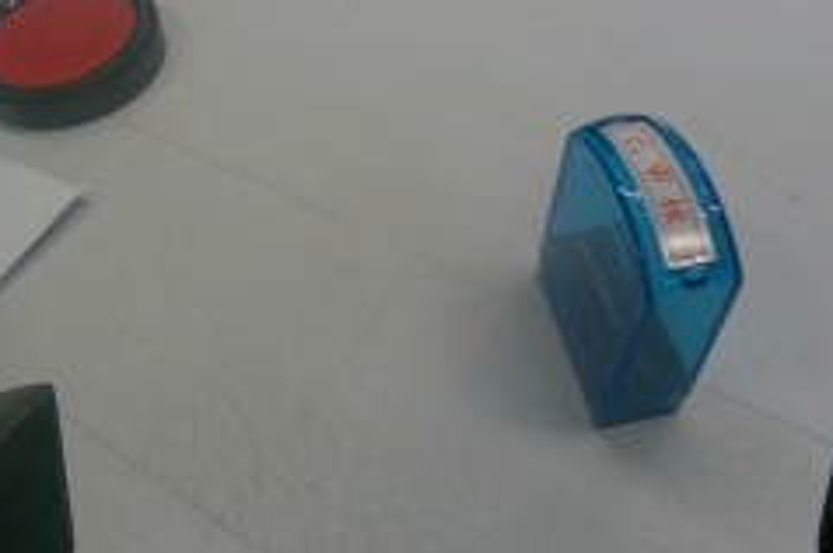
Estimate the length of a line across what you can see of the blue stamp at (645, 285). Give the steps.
Actual size ~ 6.6 cm
Edge pixels: (593, 125), (684, 401)
Size in the image = sqrt((684 - 593)**2 + (401 - 125)**2) = 291 px
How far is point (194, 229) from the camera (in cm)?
23.0
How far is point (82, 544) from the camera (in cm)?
18.2
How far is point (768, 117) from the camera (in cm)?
23.1
